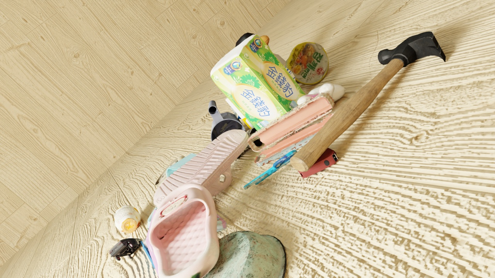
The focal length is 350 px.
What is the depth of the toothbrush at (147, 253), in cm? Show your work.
Edges: (141, 240), (154, 267)
Actual span across the view ≈ 5.8 cm
Span in pixels = √((154 - 141)² + (267 - 240)²) = 30 px
Depth = focal length · actual span / span in pixels = 350 · 5.8 / 30 = 67.7 cm
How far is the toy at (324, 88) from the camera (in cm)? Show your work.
Edges: (298, 98), (344, 93)
Actual span across the view ≈ 8.7 cm
Span in pixels = √((344 - 298)² + (98 - 93)²) = 46 px
Depth = focal length · actual span / span in pixels = 350 · 8.7 / 46 = 66.2 cm
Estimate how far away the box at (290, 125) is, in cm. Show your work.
Edges: (253, 151), (333, 101)
Actual span across the view ≈ 16.9 cm
Span in pixels = √((333 - 253)² + (151 - 101)²) = 94 px
Depth = focal length · actual span / span in pixels = 350 · 16.9 / 94 = 62.9 cm
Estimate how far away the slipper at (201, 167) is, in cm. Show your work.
Edges: (156, 206), (247, 132)
Actual span across the view ≈ 23.1 cm
Span in pixels = √((247 - 156)² + (206 - 132)²) = 117 px
Depth = focal length · actual span / span in pixels = 350 · 23.1 / 117 = 69.1 cm
